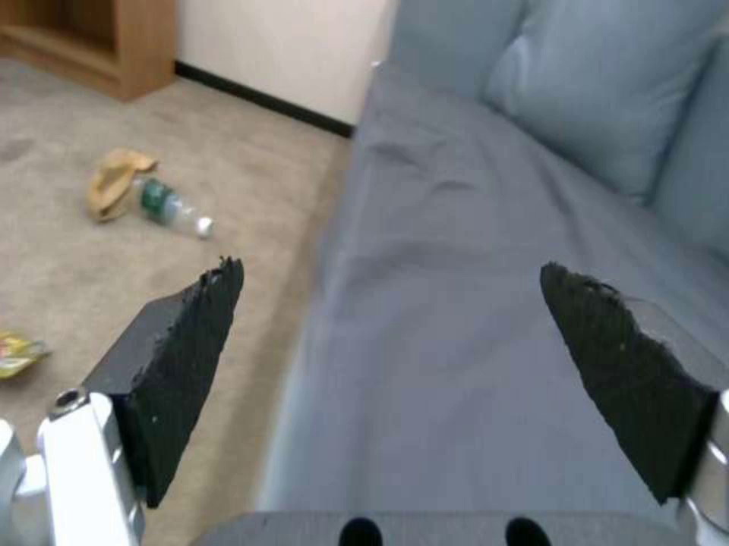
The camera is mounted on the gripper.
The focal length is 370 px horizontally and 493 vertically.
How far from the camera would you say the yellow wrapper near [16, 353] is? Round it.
About 50 centimeters.
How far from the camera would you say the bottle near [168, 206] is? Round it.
About 80 centimeters.
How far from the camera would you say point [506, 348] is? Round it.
About 28 centimeters.
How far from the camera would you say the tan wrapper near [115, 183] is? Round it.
About 80 centimeters.
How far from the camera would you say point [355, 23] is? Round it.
About 143 centimeters.
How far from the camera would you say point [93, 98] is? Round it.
About 117 centimeters.
